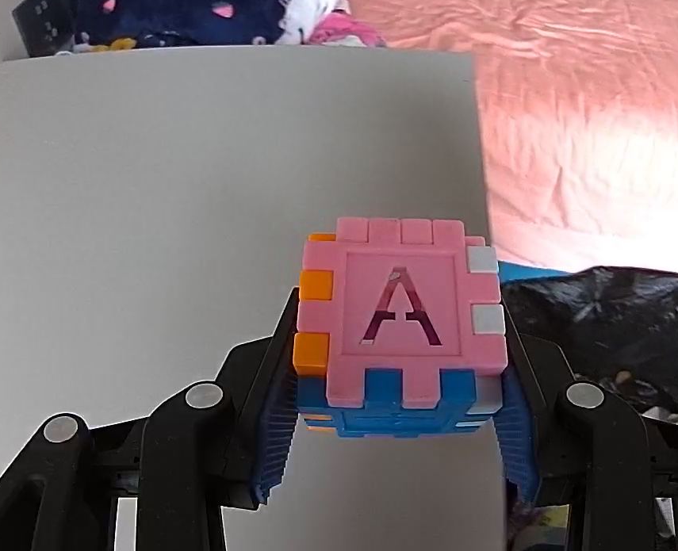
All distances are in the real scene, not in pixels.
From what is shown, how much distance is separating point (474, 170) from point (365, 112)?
85mm

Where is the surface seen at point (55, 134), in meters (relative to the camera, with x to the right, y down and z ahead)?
(-0.226, -0.099, 0.327)

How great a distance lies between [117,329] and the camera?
23.9cm

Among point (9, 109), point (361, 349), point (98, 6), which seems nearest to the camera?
point (361, 349)

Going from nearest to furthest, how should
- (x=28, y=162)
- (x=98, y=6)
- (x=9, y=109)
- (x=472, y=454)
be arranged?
(x=472, y=454), (x=28, y=162), (x=9, y=109), (x=98, y=6)

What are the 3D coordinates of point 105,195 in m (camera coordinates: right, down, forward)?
(-0.152, -0.046, 0.289)

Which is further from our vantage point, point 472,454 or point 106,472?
point 472,454

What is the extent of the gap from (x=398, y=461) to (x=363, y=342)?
0.13 meters

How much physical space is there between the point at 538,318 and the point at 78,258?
316mm

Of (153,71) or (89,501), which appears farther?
(153,71)

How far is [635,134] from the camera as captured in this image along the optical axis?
28.39 inches

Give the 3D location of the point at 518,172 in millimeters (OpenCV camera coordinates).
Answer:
(311, -175, 798)

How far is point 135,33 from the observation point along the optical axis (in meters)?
0.47

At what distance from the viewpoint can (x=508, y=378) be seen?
85 millimetres

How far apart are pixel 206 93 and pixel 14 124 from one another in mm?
185

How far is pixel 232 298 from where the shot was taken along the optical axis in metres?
0.25

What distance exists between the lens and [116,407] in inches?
8.58

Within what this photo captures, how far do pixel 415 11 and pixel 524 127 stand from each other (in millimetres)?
362

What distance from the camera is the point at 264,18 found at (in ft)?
1.54

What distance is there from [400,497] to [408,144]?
0.682 feet

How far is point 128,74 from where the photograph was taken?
0.36 m

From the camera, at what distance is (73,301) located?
0.25m

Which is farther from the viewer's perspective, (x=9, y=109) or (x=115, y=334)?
(x=9, y=109)
